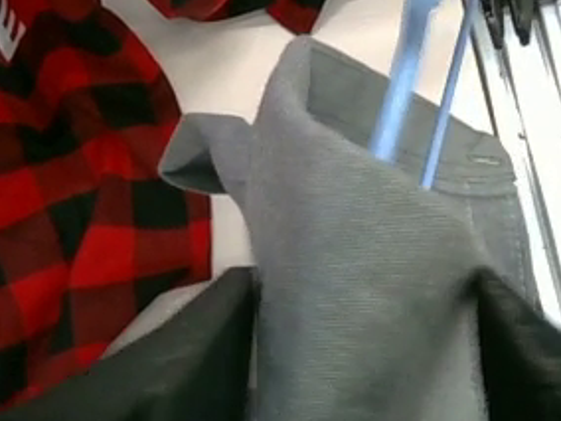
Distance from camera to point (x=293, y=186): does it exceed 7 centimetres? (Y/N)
Y.
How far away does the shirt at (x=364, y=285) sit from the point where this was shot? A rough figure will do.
14 centimetres.
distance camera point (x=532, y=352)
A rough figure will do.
10 centimetres.
